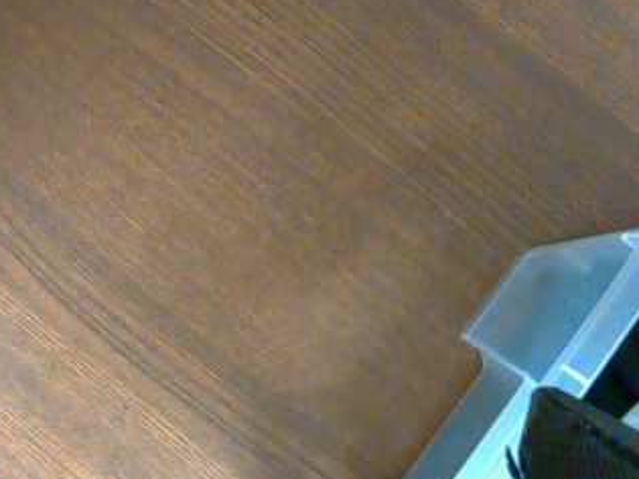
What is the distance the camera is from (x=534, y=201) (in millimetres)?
379

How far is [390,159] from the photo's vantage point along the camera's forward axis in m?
0.367

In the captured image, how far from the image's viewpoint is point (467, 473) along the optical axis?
243 millimetres

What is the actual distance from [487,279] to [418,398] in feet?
0.242

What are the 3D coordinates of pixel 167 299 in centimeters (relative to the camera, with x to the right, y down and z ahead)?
(-8.2, 3.2, 34.8)

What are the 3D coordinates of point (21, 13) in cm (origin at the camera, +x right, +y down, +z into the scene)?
(-16.4, -12.5, 33.5)

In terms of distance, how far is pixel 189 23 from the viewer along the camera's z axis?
1.146 ft

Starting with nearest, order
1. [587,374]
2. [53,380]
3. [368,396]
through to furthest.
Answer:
[587,374] → [53,380] → [368,396]

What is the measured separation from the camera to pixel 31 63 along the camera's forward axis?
0.335 meters

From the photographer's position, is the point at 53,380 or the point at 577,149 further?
the point at 577,149

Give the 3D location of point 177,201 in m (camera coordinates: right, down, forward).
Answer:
(-0.077, -0.020, 0.348)

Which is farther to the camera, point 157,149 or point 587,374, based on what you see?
point 157,149

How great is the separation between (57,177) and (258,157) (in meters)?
0.110

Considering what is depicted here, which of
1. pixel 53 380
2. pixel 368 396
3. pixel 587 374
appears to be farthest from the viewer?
pixel 368 396

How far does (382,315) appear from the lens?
0.366 metres

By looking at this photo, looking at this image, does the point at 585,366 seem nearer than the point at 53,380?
Yes

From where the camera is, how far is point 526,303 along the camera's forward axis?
34.8 cm

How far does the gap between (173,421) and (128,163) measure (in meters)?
0.140

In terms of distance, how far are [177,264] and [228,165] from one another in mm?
60

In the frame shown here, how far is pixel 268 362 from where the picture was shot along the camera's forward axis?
0.356 metres

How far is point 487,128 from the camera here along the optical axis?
37.5cm

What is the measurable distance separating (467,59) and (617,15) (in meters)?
0.088

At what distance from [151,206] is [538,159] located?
21.2 centimetres
